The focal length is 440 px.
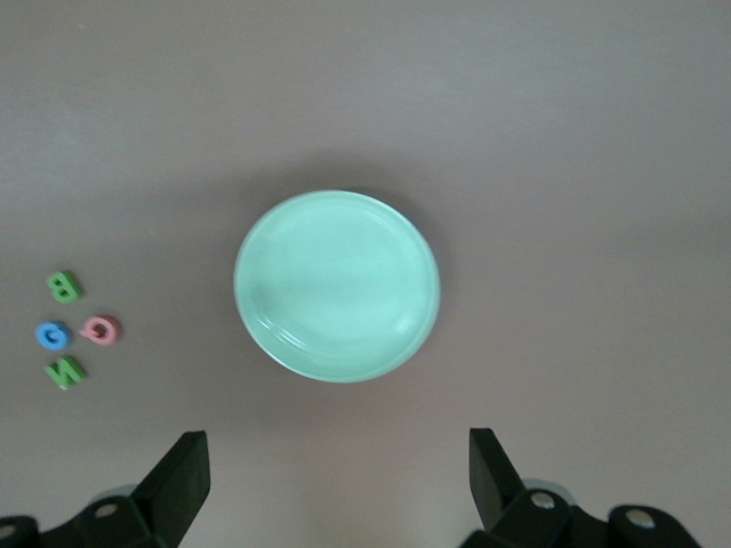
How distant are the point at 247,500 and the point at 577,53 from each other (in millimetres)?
604

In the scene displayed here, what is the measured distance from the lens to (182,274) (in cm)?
45.9

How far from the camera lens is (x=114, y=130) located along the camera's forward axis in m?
0.417

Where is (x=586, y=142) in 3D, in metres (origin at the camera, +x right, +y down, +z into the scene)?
(0.202, -0.124, 0.407)

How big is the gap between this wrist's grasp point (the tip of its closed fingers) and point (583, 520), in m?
0.086

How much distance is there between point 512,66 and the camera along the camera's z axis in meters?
0.390

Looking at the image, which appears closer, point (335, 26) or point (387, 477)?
point (335, 26)

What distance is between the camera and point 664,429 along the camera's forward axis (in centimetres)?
49.7

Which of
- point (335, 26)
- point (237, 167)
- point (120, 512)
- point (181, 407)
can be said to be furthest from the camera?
point (181, 407)

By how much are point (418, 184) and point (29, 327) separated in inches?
17.77

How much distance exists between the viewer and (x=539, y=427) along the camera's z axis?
0.501 metres

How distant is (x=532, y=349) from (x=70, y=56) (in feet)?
1.747

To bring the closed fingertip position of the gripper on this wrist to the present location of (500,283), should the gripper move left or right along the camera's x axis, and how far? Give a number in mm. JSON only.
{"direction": "right", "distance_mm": 146}

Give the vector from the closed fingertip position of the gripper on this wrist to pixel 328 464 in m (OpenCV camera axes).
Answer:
(-0.037, 0.165, 0.362)

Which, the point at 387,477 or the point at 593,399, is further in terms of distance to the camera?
the point at 387,477

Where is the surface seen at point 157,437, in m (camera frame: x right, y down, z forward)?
(-0.252, 0.193, 0.523)

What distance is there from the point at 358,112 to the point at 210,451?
0.420m

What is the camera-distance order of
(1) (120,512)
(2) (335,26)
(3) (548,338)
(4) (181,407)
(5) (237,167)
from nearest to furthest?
(1) (120,512) < (2) (335,26) < (5) (237,167) < (3) (548,338) < (4) (181,407)

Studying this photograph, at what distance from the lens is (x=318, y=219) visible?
17.02 inches

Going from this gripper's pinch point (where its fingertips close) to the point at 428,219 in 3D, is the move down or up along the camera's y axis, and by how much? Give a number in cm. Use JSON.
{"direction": "up", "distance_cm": 11.5}

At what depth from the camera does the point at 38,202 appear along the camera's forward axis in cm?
44.0

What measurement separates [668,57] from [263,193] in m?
0.385

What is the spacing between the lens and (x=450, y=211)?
0.431m

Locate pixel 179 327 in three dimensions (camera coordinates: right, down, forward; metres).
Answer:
(-0.204, 0.056, 0.477)

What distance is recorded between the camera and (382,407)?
1.638 feet

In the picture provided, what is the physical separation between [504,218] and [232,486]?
0.450m

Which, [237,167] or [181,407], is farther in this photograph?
[181,407]
